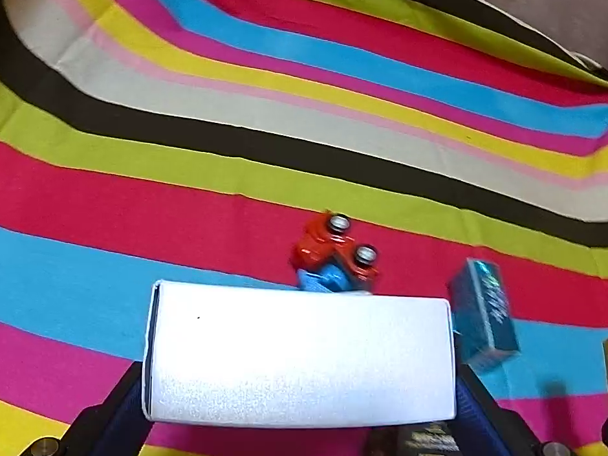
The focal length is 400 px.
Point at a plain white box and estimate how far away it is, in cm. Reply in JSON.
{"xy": [228, 356], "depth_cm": 9.4}
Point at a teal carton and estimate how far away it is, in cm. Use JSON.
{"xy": [484, 324], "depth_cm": 21.9}
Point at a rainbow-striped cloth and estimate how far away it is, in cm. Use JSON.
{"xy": [135, 102], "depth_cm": 31.4}
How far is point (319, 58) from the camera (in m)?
0.455
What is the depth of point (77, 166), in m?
0.256
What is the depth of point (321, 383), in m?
0.095
